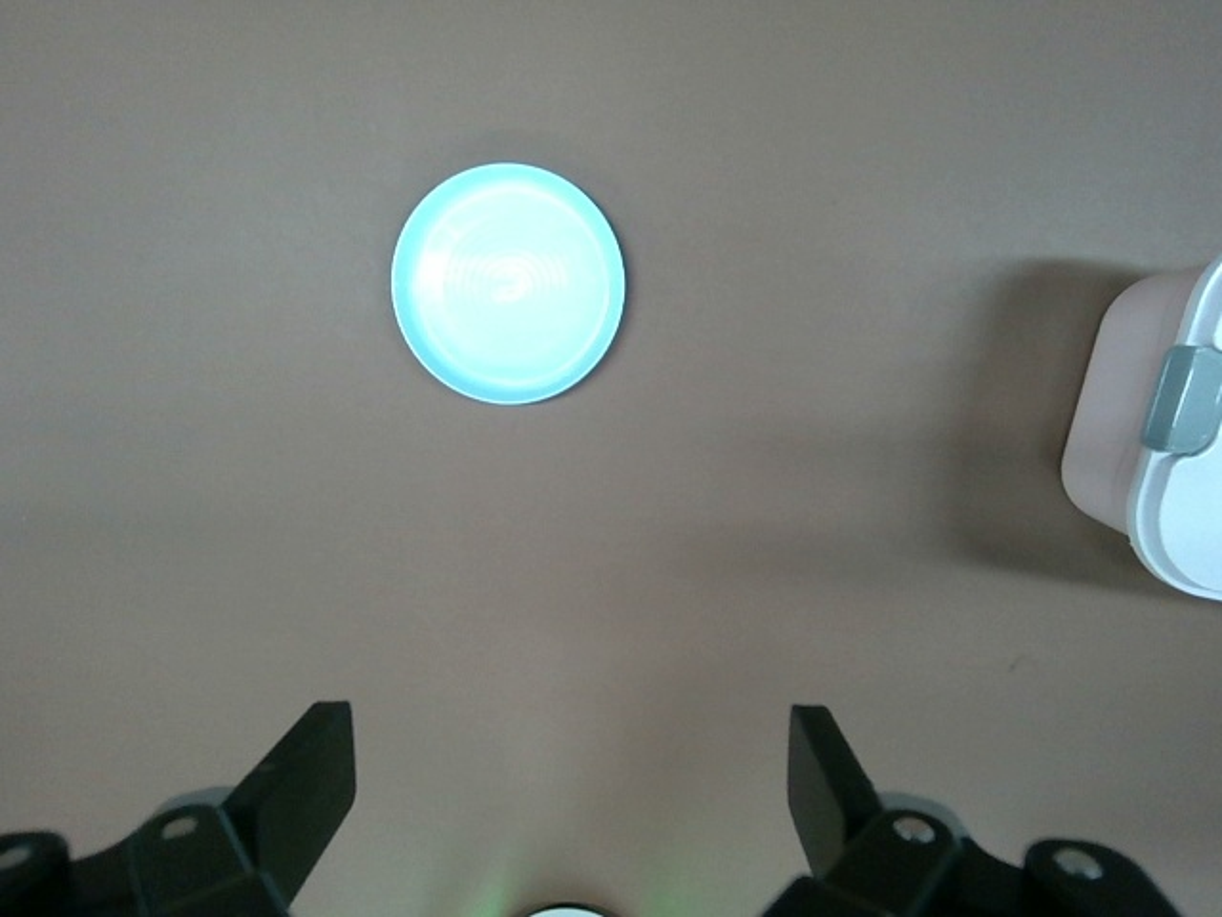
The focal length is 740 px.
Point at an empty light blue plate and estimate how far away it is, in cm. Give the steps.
Position in the image: (506, 283)
Edges: (508, 163), (508, 404)
Size in the image = 404 - 163 = 241 px
Real size ≈ 18.6 cm
Depth = focal length * real size / size in the image = 740 * 18.6 / 241 = 57.1 cm
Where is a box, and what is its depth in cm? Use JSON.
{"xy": [1165, 461], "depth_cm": 45.3}
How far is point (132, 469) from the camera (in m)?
0.641
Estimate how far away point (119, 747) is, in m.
0.692
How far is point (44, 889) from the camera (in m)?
0.096
